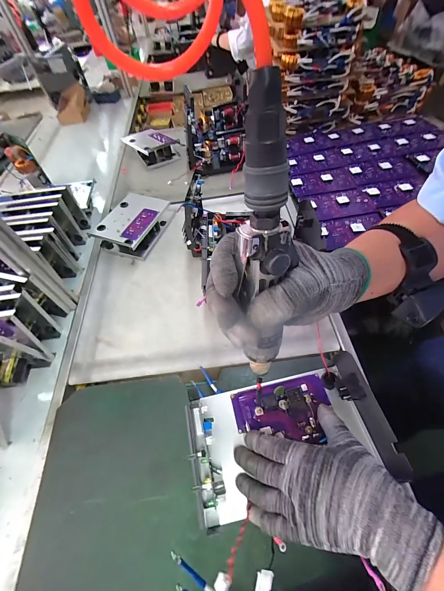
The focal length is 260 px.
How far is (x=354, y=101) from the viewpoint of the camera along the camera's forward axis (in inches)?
40.11

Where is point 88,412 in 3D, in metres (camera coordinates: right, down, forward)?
(-0.268, 0.234, 0.523)

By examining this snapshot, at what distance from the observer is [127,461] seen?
478mm

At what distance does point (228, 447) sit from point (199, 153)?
0.937 m

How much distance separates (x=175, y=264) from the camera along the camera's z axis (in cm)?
76.0

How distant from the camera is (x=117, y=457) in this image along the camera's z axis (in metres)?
0.483

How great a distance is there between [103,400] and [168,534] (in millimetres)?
260

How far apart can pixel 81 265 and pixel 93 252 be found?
0.174ft

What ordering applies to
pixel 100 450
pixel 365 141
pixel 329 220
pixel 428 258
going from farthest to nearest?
pixel 365 141, pixel 329 220, pixel 100 450, pixel 428 258

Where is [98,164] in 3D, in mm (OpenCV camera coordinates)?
(-795, -846, 1686)

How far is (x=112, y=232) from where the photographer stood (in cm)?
74.6

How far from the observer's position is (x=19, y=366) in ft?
1.840

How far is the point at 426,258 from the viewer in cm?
27.3

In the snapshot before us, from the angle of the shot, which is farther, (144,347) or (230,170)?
(230,170)

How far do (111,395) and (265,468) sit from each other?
14.75 inches

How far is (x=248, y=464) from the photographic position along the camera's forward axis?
12.14 inches

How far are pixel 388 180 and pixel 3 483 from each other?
1.221 meters

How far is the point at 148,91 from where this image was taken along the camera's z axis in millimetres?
1500

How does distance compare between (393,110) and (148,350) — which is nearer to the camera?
(148,350)

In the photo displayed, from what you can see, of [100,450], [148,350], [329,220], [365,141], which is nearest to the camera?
[100,450]

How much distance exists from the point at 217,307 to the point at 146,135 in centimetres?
115.2

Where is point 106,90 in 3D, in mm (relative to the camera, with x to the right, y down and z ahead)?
(-619, -1105, 1403)

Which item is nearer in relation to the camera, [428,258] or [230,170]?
[428,258]
